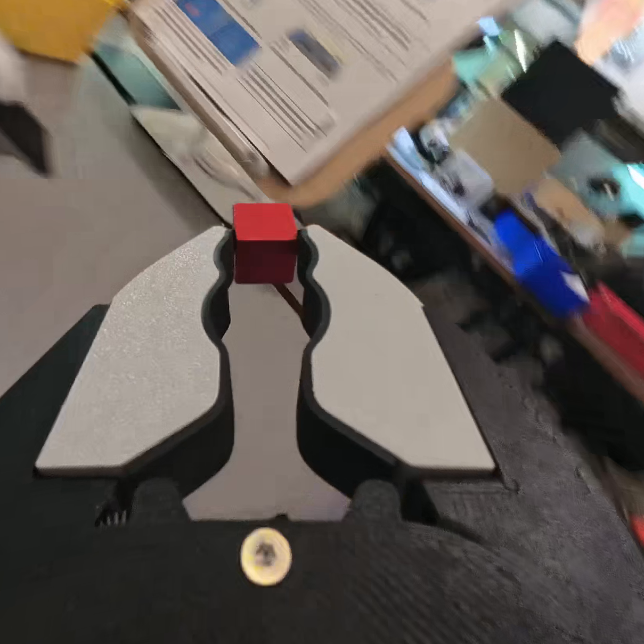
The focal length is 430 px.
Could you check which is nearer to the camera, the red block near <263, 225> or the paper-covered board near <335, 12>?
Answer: the red block
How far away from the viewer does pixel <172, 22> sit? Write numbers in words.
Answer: forty-two centimetres
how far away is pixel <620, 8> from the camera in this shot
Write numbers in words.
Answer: four hundred fifty centimetres
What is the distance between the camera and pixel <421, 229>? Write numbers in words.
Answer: one hundred sixty-six centimetres
